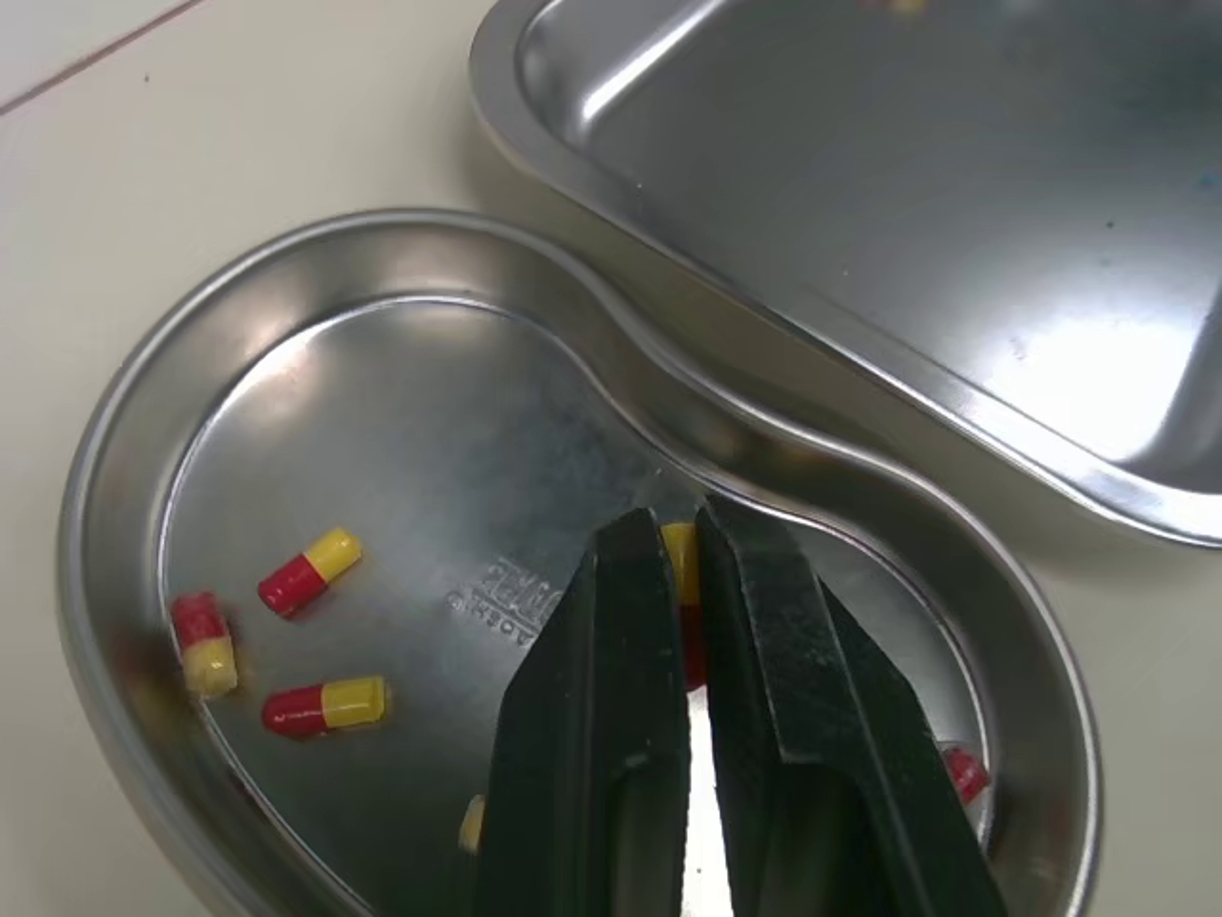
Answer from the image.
- Is the strip of image to the left of the tray at pixel (426, 383) narrower than the strip to its right?
[a] no
[b] yes
- b
- Once the photo is flipped left to right, which side of the frame holds the red-yellow capsule at pixel (210, 669), left or right?
[a] right
[b] left
- a
- Which vertical edge of the picture, left or right, is furthest from the red-yellow capsule at pixel (210, 669)?
[a] left
[b] right
- b
